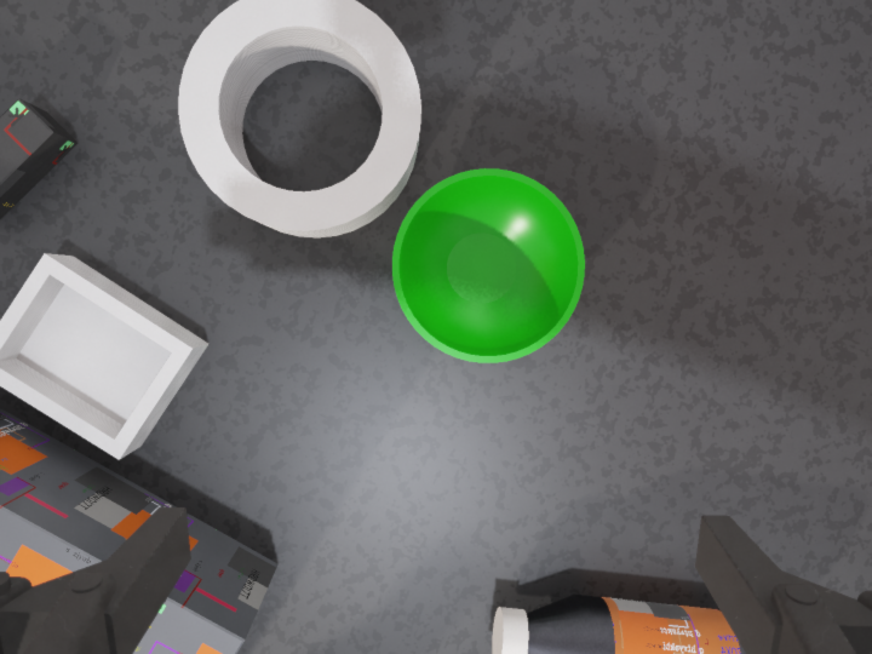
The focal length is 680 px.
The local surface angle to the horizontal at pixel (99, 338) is 0°.
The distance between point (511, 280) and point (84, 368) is 233 millimeters.
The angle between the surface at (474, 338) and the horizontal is 50°.
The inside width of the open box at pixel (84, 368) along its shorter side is 53 millimeters.
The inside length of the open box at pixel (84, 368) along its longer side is 70 millimeters.
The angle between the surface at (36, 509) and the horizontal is 90°.
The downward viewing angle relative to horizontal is 85°.
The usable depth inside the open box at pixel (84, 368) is 21 millimeters.
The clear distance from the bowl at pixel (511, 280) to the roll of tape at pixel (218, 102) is 11 millimeters.
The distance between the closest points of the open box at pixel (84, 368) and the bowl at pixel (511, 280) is 105 millimeters.
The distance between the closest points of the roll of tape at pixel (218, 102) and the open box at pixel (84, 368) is 70 millimeters.
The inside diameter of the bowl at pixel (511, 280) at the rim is 90 millimeters.
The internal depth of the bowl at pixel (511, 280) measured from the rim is 31 millimeters.
